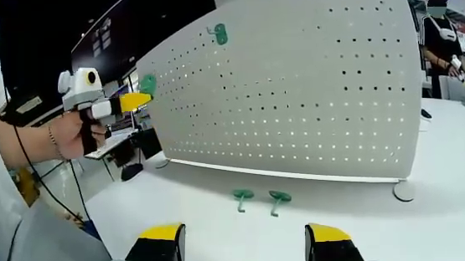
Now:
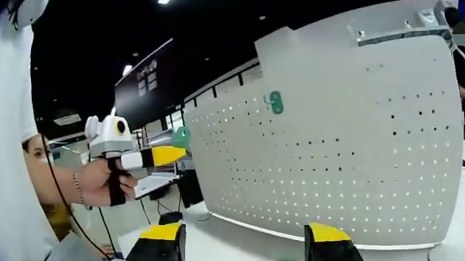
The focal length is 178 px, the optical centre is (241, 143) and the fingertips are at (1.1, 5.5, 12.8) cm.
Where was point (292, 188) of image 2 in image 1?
[244, 128]
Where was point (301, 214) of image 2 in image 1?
[254, 154]
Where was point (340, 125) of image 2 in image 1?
[288, 62]
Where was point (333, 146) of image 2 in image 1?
[282, 85]
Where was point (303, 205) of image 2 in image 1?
[255, 145]
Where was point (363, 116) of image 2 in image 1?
[311, 54]
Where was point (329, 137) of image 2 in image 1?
[278, 76]
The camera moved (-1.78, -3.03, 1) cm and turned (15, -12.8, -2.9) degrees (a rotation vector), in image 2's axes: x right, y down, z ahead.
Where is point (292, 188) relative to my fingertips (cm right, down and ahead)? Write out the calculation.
Match in image 1: (244, 128)
Lens distortion: too large to triangulate
Estimated depth: about 35.0 cm
Right of the camera: about 10.6 cm
Down from the camera: about 9.5 cm
Offset = (right, down, depth) - fingertips = (10.6, 9.5, 35.0) - (1.1, 5.5, 12.8) = (9.5, 4.0, 22.2) cm
Would closing now pinch that exact spot? no
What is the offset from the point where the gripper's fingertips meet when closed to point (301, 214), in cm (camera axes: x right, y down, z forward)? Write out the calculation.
Match in image 1: (254, 154)
Lens distortion: too large to triangulate
Estimated depth: about 34.6 cm
Right of the camera: about 12.8 cm
Down from the camera: about 15.5 cm
Offset = (right, down, depth) - fingertips = (12.8, 15.5, 34.6) - (1.1, 5.5, 12.8) = (11.7, 10.0, 21.8) cm
Would closing now pinch that exact spot? no
